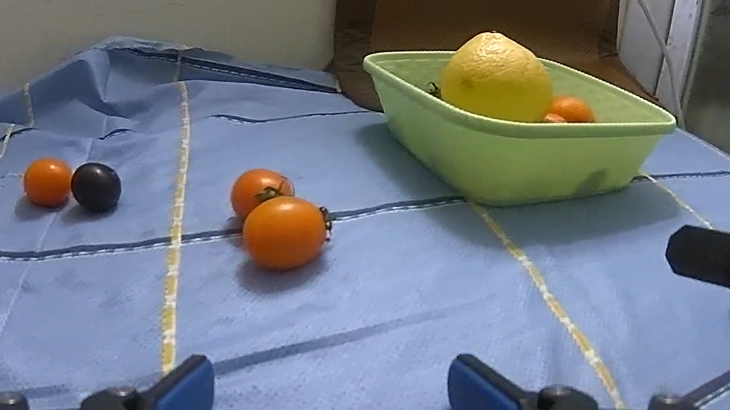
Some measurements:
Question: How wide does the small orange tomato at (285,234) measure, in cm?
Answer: 3.6 centimetres

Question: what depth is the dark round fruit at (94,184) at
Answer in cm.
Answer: 24.6 centimetres

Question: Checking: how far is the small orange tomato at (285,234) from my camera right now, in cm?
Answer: 20.7 centimetres

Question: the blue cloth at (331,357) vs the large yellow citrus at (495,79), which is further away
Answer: the large yellow citrus

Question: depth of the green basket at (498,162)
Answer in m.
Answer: 0.248 metres

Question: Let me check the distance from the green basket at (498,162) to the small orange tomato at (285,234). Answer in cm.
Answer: 11.7 centimetres

